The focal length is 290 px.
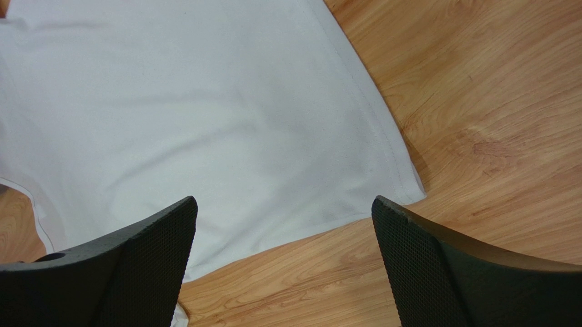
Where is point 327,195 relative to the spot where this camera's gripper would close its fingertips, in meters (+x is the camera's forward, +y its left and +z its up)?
(0.109, -0.036, -0.012)

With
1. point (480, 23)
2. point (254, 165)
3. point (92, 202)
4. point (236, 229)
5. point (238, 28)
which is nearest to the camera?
point (480, 23)

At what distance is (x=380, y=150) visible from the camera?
228 millimetres

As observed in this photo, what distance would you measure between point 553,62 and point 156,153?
357 millimetres

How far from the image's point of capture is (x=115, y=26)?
0.315 metres

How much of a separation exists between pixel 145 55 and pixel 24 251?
535 millimetres

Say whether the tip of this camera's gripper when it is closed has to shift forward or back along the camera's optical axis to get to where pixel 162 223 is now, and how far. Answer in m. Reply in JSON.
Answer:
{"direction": "back", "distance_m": 0.044}

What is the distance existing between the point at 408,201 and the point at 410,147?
0.133 ft

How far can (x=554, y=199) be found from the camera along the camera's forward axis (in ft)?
0.626

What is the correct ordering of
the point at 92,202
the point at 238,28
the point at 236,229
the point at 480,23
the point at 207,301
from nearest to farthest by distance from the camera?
the point at 480,23 → the point at 238,28 → the point at 236,229 → the point at 207,301 → the point at 92,202

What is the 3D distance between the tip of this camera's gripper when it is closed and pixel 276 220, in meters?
0.147

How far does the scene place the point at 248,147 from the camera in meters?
0.283

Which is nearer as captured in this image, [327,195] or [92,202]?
[327,195]

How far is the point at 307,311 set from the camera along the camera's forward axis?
305 mm

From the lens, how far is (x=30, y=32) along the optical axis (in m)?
0.382

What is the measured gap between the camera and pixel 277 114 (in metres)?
0.261

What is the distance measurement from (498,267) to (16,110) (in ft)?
2.003

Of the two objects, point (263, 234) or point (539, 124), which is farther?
point (263, 234)

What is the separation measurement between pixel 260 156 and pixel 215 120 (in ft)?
0.196

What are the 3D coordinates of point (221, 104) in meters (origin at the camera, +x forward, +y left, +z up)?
(0.283, 0.063, 0.056)

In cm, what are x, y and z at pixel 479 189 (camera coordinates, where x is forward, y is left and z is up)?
(20.8, -13.8, -1.9)

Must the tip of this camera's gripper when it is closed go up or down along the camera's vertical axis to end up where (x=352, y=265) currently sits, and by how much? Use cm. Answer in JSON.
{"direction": "down", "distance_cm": 7.8}

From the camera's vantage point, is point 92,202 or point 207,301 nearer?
point 207,301

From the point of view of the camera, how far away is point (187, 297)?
1.269 ft

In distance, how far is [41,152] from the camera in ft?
1.471

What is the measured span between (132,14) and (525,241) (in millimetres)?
401

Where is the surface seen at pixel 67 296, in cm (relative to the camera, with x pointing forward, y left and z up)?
(6.1, 4.6, -2.8)
